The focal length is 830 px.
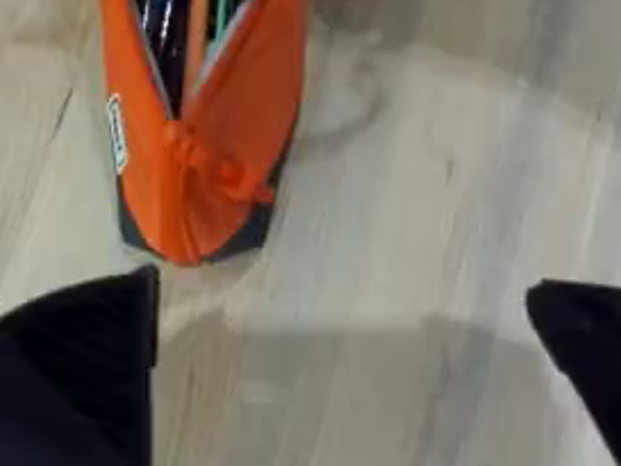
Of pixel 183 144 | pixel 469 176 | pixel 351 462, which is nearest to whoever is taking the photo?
pixel 183 144

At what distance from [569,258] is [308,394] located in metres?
0.145

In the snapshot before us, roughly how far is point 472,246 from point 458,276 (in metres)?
0.017

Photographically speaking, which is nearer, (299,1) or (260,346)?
(299,1)

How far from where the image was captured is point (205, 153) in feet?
1.158

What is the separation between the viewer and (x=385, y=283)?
0.435 meters

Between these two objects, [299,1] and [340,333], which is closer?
[299,1]

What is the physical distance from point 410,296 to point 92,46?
0.736 ft

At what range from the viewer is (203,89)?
0.353 m

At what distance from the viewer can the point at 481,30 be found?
1.529ft

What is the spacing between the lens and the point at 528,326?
0.432 metres

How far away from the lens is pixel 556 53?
0.463 metres

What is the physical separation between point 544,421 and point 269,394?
0.427ft

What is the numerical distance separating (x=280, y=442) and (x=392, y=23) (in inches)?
9.10

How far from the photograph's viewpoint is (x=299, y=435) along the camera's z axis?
1.368 ft

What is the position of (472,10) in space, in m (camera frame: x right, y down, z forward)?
(0.084, -0.120, 0.469)

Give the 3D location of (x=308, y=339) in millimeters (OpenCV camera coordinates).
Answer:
(-2, 54, 428)

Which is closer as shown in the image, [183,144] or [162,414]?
[183,144]

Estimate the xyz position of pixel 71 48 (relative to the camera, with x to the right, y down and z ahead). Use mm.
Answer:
(-137, -107, 462)

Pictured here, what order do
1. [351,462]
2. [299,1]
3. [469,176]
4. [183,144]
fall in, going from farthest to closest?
1. [469,176]
2. [351,462]
3. [299,1]
4. [183,144]

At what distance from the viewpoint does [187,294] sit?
0.431 metres

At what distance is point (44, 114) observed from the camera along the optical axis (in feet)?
1.484

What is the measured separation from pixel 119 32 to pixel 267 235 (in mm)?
132
